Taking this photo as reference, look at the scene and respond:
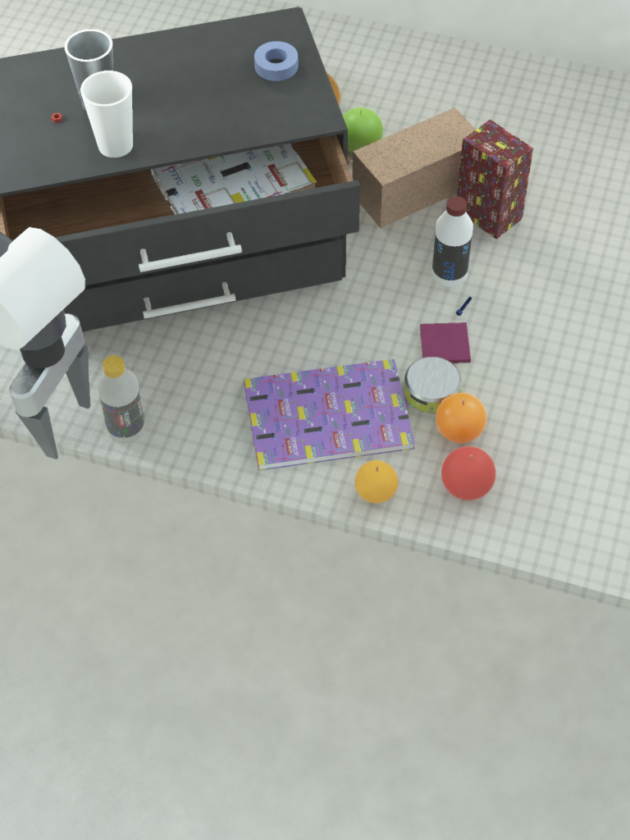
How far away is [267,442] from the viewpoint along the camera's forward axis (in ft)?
6.960

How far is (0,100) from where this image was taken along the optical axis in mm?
2099

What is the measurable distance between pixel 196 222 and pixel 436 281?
1.585 feet

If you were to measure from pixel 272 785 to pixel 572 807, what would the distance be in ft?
1.657

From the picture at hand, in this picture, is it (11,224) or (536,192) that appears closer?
(11,224)

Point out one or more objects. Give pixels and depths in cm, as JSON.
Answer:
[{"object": "box", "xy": [411, 167], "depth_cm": 231.9}]

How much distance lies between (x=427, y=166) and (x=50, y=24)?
816 millimetres

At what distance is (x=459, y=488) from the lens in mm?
2034

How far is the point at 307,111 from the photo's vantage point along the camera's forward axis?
208.2cm

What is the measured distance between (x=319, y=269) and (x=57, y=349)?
56.8 cm

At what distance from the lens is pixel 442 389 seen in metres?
2.148

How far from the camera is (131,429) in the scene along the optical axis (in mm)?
2116

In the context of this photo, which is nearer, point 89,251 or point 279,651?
point 89,251

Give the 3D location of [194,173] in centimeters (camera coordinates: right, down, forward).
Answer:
(-17.5, -35.8, 212.3)

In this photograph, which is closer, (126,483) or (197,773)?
(197,773)

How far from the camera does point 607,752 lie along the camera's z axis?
250.6 cm

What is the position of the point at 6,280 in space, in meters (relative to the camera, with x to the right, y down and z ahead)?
(-0.360, -0.163, 1.704)

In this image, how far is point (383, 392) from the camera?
7.124ft
